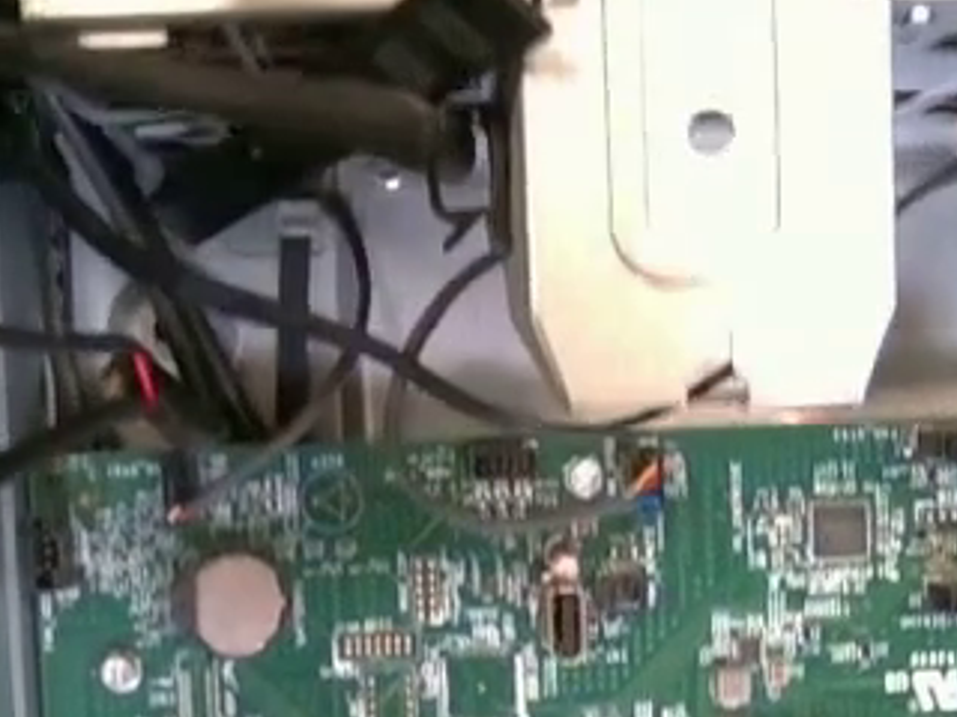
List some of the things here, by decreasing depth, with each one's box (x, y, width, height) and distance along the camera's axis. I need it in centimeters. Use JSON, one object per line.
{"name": "metal screw", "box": [99, 651, 45, 45], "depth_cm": 23.7}
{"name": "metal screw", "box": [562, 454, 42, 48], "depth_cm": 23.6}

